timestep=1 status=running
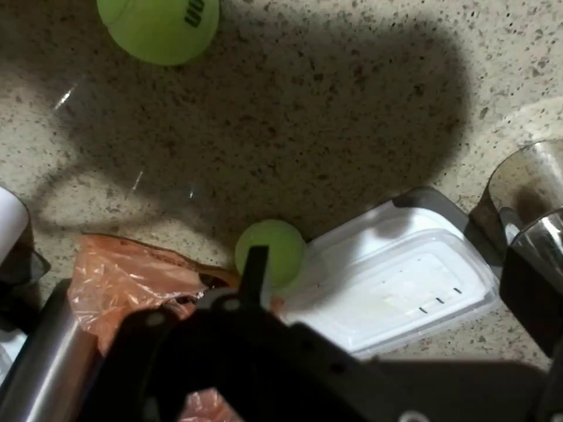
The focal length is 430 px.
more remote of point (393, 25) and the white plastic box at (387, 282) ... white plastic box at (387, 282)
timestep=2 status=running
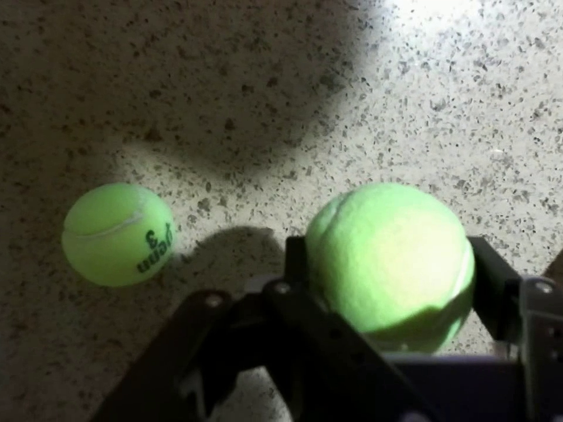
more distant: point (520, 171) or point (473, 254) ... point (520, 171)
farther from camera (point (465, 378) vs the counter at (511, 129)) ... counter at (511, 129)
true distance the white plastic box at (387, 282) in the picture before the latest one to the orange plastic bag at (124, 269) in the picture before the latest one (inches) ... 10.4
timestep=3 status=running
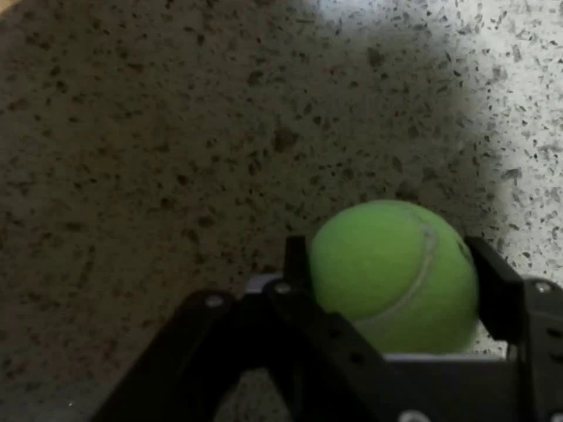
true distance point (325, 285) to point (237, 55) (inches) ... 4.2
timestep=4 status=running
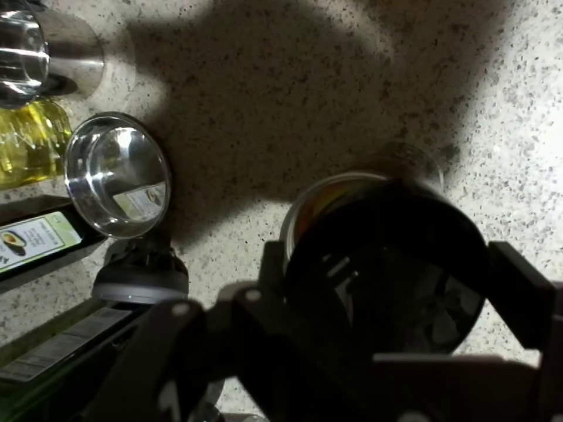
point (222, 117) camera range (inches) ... 17.1
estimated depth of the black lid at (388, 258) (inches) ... 5.9
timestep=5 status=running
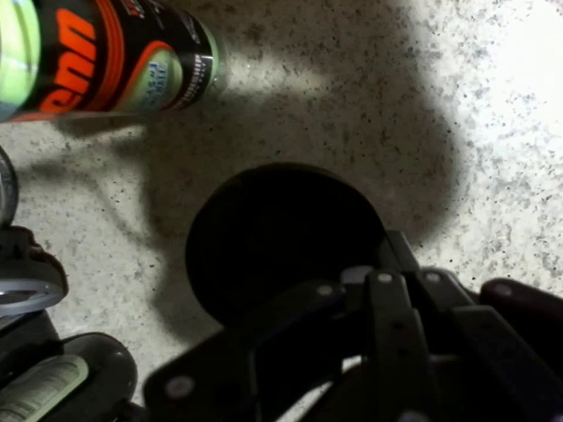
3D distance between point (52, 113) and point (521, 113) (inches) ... 11.6
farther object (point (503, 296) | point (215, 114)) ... point (215, 114)
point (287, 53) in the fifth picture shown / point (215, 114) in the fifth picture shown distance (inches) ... 3.1
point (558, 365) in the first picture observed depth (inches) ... 3.2
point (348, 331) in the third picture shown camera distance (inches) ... 3.7
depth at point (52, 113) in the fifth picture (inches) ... 8.1
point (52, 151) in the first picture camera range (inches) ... 14.6
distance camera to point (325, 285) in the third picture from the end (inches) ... 5.3
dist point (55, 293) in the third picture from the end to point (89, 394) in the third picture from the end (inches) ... 1.8
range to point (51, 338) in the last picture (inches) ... 18.4
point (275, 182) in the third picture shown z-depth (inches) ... 7.4
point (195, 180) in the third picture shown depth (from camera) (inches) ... 7.3
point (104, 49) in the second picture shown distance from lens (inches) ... 11.3
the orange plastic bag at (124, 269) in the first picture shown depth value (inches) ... 15.8
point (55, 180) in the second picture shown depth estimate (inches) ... 12.2
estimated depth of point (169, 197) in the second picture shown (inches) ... 12.5
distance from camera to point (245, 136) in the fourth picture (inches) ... 17.0
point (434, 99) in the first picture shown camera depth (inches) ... 12.6
